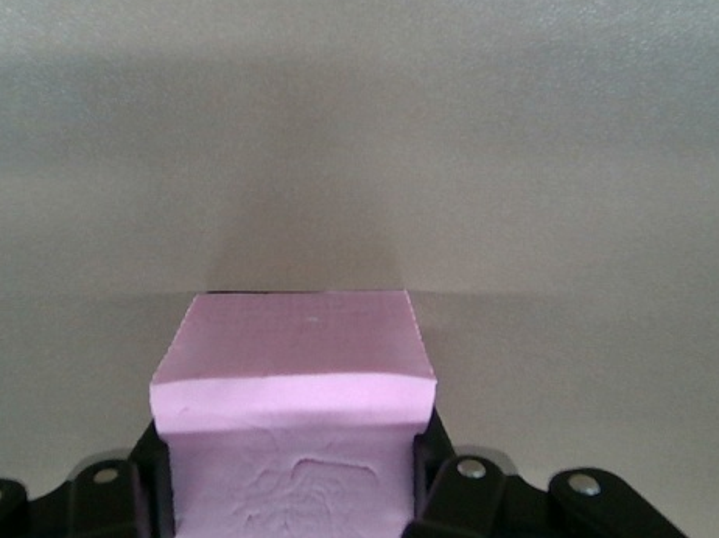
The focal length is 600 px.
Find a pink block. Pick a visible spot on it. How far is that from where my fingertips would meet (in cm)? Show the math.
Where the fingertips would meet: pixel (300, 412), depth ≈ 16.4 cm
Pink block: pixel (293, 400), depth ≈ 12.7 cm
Forward = object depth − fingertip depth = 12.7 − 16.4 = -3.7 cm
Right of the fingertips ≈ 0.1 cm
Down from the fingertips ≈ -1.6 cm
Total distance = √(forward² + right² + down²) = √((-3.7)² + 0.1² + (-1.6)²) = 4.0 cm
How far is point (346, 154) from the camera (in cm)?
17.2
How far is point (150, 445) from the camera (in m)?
0.127
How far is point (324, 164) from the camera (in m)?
0.173
